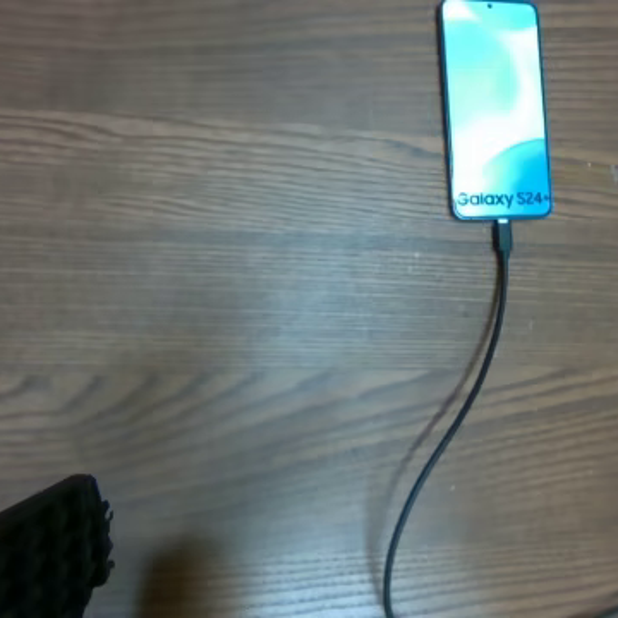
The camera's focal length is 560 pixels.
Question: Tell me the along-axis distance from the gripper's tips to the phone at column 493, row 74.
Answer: 35.8 cm

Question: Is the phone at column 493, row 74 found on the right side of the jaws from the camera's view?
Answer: yes

